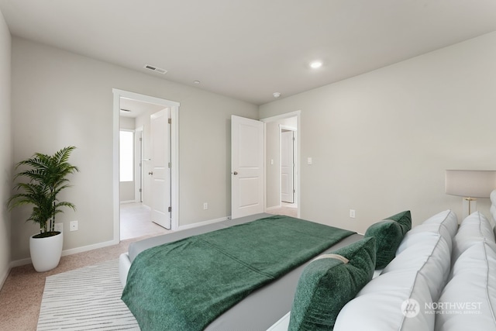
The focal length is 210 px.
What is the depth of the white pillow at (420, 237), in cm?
107.5
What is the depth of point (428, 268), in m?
0.80
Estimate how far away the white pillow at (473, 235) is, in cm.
104.4
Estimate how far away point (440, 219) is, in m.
1.27
